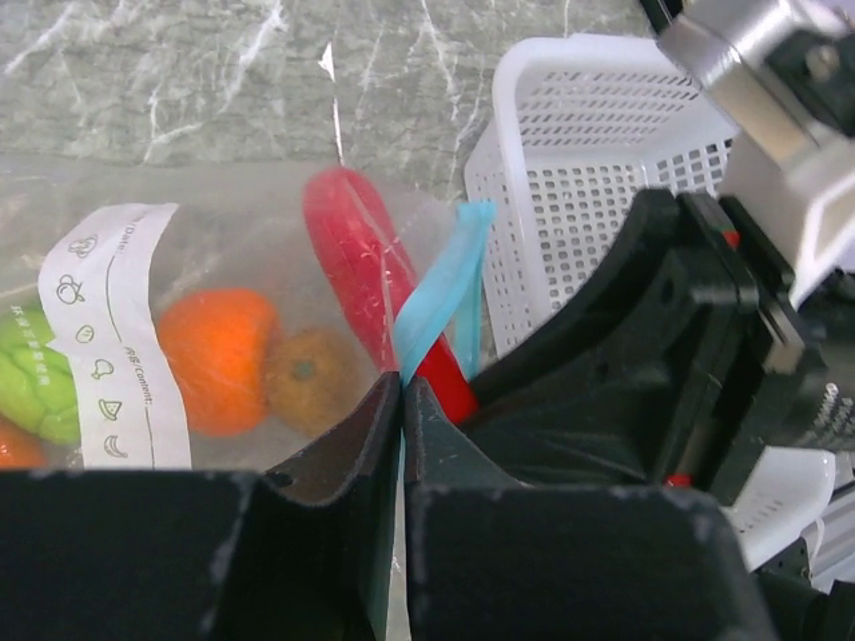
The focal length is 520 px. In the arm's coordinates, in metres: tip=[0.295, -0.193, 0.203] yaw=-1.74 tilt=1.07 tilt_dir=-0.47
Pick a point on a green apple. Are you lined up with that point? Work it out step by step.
Green apple: pixel (36, 383)
Where the gripper would land if it went straight down: (293, 383)
Error right in the picture ~ -0.107 m
Error up in the picture ~ -0.001 m
Picture right, in the arm's axes = (cos(yaw), sin(yaw)) = (cos(-1.74), sin(-1.74)) = (-0.168, -0.986)
Picture up, in the arm's axes = (-sin(yaw), cos(yaw)) = (0.986, -0.168)
Move = error right * picture right + error up * picture up = -0.107 * (-0.168, -0.986) + (-0.001) * (0.986, -0.168) = (0.017, 0.106) m
Goal = tip + move = (0.295, -0.193) + (0.017, 0.106) = (0.312, -0.087) m
Length of the move = sqrt(0.017**2 + 0.106**2) = 0.107 m
Lined up (within 0.02 m)? 0.107 >= 0.02, so no
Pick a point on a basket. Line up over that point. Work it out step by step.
Basket: pixel (597, 120)
Where the gripper would land if it went straight down: (293, 383)
Error right in the picture ~ 0.217 m
Error up in the picture ~ 0.195 m
Picture right, in the arm's axes = (cos(yaw), sin(yaw)) = (cos(-1.74), sin(-1.74)) = (-0.168, -0.986)
Picture up, in the arm's axes = (-sin(yaw), cos(yaw)) = (0.986, -0.168)
Move = error right * picture right + error up * picture up = 0.217 * (-0.168, -0.986) + 0.195 * (0.986, -0.168) = (0.156, -0.247) m
Goal = tip + move = (0.295, -0.193) + (0.156, -0.247) = (0.451, -0.440) m
Length of the move = sqrt(0.156**2 + (-0.247)**2) = 0.292 m
Lined up before the move (within 0.02 m)? 0.292 >= 0.02, so no
